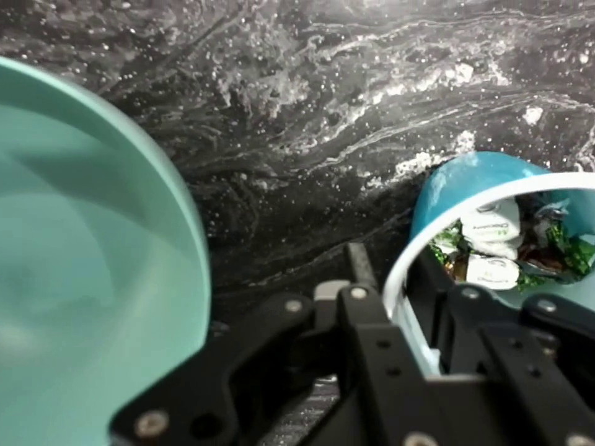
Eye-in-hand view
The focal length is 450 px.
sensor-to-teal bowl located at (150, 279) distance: 22.9 cm.
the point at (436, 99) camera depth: 21.6 cm.
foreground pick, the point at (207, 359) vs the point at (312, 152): The point at (207, 359).
